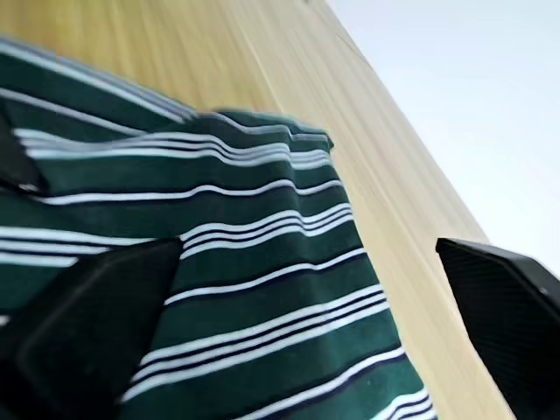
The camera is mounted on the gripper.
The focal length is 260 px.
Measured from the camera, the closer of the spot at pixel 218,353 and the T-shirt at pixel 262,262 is the spot at pixel 218,353.
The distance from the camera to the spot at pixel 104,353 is 64 mm.
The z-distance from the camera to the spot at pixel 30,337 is 49 mm.
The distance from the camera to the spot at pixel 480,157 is 523 mm.
